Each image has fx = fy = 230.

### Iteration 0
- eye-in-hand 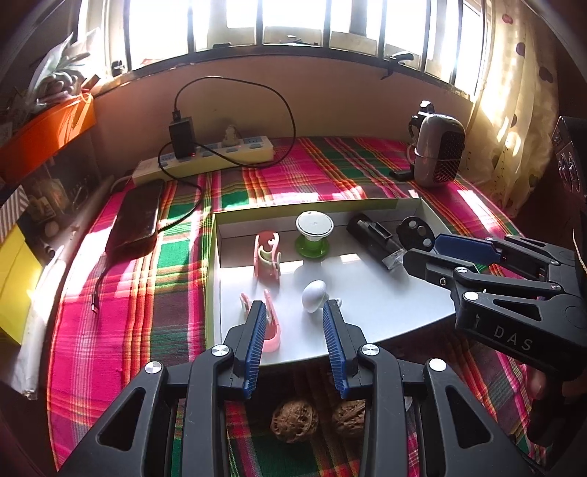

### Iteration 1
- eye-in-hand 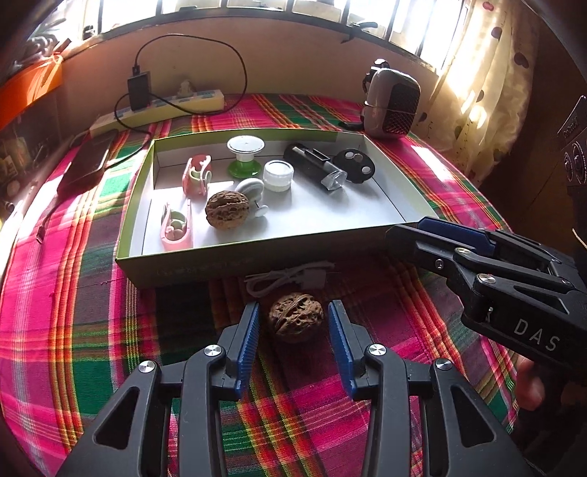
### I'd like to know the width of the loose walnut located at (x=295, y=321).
2.9cm

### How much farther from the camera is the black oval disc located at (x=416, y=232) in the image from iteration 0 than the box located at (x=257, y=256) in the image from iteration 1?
8.9cm

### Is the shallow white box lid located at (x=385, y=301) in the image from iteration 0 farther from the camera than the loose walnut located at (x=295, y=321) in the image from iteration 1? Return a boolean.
true

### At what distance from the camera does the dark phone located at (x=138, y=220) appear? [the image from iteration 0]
23.8cm

